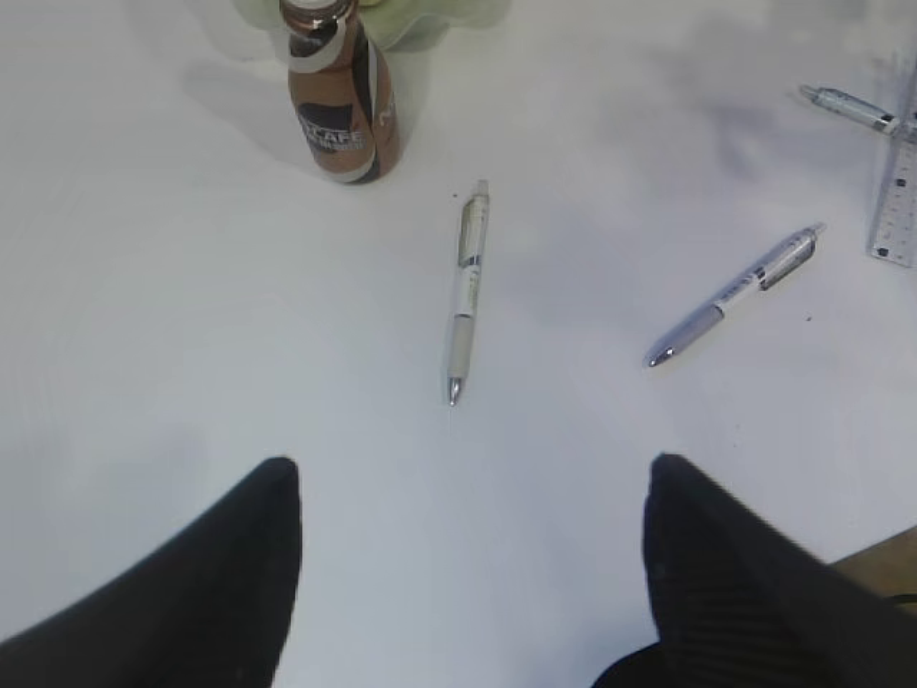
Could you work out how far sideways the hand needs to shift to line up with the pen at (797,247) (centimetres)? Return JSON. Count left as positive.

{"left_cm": -20.5}

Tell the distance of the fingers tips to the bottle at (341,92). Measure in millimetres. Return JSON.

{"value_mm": 300}

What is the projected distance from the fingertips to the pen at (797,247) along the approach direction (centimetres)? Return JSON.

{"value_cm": 32.6}

